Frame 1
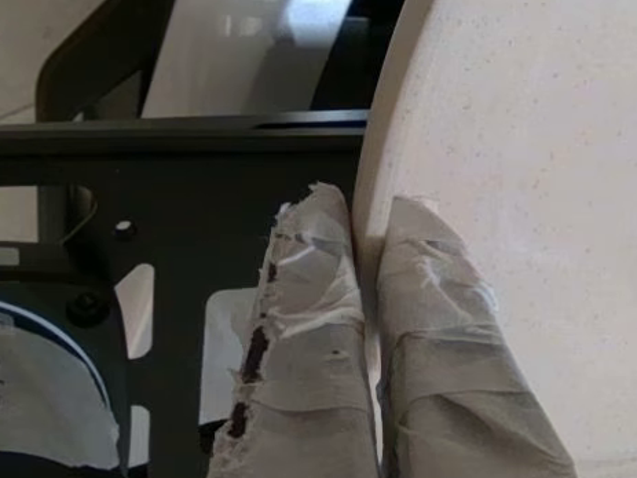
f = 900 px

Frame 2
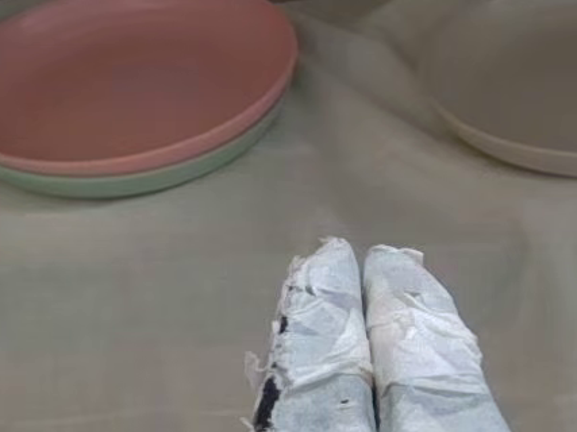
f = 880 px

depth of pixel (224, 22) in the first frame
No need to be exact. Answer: Maybe 45 cm.
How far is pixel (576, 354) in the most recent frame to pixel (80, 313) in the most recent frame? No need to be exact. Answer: Around 25 cm, point to point.
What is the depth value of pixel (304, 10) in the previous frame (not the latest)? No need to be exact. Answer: Maybe 45 cm.
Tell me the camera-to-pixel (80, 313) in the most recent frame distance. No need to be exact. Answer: Looks like 44 cm.
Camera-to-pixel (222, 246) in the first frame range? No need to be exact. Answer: Estimated at 25 cm.
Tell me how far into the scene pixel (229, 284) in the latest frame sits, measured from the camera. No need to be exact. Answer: Roughly 44 cm from the viewpoint.
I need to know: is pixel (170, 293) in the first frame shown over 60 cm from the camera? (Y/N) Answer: N
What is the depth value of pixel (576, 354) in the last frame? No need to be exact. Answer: About 43 cm.
